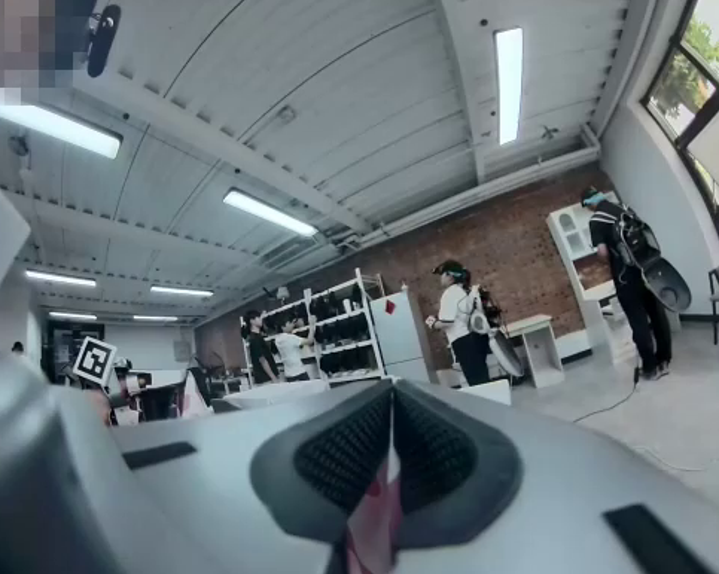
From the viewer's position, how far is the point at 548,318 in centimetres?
184.5

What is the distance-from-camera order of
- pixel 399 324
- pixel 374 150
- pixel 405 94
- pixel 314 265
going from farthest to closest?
pixel 314 265
pixel 399 324
pixel 374 150
pixel 405 94

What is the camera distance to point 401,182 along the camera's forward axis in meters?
2.731

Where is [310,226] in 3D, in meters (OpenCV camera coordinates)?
(-0.611, -0.726, 2.683)

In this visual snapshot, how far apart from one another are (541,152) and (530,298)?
85.81 inches

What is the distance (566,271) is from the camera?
2.150 metres

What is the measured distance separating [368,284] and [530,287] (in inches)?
90.08

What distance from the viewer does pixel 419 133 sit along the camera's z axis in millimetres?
1931

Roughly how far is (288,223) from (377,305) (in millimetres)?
1483

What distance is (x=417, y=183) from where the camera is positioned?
281.4 cm

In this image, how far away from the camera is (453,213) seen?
119.01 inches

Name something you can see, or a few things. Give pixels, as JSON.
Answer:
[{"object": "tablecloth", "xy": [369, 542]}]

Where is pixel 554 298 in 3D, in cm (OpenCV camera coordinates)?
(248.6, 19.2, 222.6)

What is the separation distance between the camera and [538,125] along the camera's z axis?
177.6 centimetres

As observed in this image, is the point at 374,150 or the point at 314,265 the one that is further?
the point at 314,265

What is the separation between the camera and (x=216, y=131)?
150.3cm

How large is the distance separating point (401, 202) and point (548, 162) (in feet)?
7.144

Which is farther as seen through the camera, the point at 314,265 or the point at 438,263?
the point at 314,265
